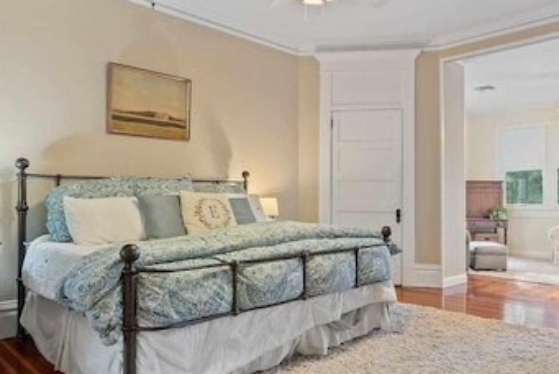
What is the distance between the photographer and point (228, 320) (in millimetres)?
2496

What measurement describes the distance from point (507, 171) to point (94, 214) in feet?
26.1

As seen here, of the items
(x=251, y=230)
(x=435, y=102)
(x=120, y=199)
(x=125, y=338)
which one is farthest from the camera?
(x=435, y=102)

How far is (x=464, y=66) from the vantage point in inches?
227

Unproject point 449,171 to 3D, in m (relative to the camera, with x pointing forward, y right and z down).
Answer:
(5.37, 2.11, -0.19)

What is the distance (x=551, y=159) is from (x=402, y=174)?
4605 millimetres

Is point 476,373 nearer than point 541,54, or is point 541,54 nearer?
point 476,373

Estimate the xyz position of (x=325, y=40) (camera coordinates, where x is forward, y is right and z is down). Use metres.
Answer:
(5.59, 0.59, -1.77)

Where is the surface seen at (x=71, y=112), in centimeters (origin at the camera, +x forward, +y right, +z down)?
(412, -168, -61)

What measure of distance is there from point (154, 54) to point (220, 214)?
5.73 ft

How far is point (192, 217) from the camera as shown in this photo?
387 centimetres

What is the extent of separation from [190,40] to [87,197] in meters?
2.03

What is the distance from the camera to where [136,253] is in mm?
2155

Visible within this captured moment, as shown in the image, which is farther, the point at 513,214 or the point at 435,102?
the point at 513,214

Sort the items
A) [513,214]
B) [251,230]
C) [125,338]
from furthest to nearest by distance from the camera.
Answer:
[513,214]
[251,230]
[125,338]

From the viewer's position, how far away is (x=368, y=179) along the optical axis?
18.2 ft

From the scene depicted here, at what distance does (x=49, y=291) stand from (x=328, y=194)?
3.42 m

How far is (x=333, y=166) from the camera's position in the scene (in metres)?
5.66

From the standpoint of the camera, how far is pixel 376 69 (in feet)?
18.2

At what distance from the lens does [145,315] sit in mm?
2175

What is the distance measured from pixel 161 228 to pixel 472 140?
302 inches

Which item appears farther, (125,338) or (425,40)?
(425,40)

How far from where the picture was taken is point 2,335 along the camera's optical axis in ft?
12.2
